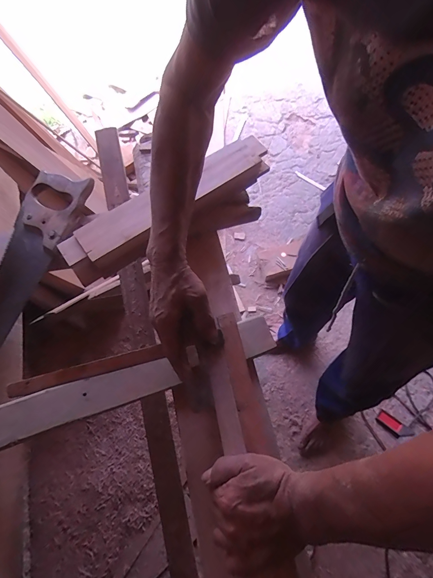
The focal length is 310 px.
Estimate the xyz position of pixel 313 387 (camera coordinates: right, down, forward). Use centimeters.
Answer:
(35.5, 35.9, 114.1)

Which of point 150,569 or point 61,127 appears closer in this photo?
point 150,569

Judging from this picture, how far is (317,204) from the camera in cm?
148.5

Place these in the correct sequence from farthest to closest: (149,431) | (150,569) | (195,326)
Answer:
(150,569)
(149,431)
(195,326)

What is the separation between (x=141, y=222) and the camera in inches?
20.60

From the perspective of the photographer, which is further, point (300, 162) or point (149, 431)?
point (300, 162)

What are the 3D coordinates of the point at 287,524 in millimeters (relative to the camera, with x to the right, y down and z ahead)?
(73, 239, 319)

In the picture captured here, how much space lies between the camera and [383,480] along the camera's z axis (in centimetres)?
23.3

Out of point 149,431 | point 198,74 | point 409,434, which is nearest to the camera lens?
point 198,74

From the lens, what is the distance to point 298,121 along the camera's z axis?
5.688ft

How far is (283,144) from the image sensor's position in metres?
1.68

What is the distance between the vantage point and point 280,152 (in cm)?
164.9

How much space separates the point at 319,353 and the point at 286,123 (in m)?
1.28

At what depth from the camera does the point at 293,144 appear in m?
1.67

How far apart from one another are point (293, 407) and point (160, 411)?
2.016 feet

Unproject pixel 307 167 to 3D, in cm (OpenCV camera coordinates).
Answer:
(46.7, -61.9, 159.5)

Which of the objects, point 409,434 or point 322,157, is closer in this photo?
point 409,434

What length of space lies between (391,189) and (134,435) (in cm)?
107.8

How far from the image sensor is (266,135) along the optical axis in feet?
5.56

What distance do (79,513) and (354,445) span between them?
0.92 meters

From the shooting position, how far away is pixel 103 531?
0.96m

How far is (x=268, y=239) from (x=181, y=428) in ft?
3.54

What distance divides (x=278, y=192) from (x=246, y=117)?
53.9 cm
